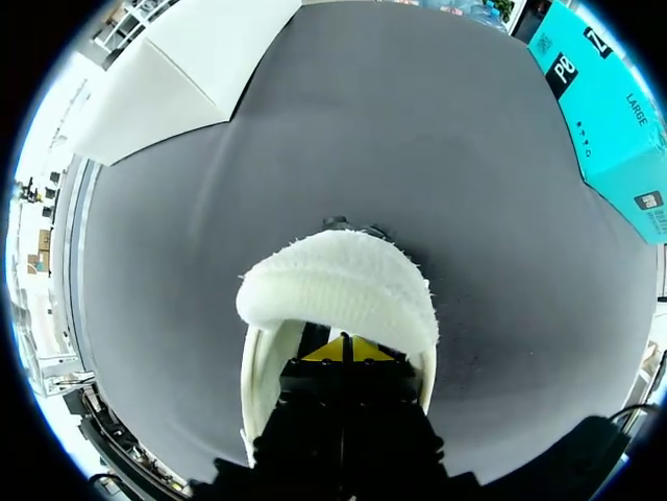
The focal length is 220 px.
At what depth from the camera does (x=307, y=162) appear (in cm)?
15.5

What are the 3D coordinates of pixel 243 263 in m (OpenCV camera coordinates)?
(-0.083, 0.005, 0.158)

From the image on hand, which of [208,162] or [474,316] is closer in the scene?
[474,316]

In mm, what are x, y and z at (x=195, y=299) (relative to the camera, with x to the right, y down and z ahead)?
(-141, 38, 162)

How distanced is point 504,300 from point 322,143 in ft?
0.621

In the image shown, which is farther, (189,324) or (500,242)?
(189,324)

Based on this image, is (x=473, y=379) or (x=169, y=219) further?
(x=169, y=219)

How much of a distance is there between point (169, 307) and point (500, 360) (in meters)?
0.316

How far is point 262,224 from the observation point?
15.7cm

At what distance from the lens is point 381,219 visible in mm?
149

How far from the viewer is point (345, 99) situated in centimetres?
15.5

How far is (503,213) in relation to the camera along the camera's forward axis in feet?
0.460

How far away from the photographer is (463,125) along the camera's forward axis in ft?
0.476

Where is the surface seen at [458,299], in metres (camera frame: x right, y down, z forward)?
(0.078, 0.030, 0.142)

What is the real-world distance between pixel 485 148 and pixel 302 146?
0.501 ft

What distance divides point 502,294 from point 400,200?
109 mm

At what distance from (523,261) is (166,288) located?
13.16 inches

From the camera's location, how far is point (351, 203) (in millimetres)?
151

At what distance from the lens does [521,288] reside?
5.38 inches

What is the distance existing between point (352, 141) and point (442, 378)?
0.197 meters

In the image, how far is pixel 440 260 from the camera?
14.4 centimetres
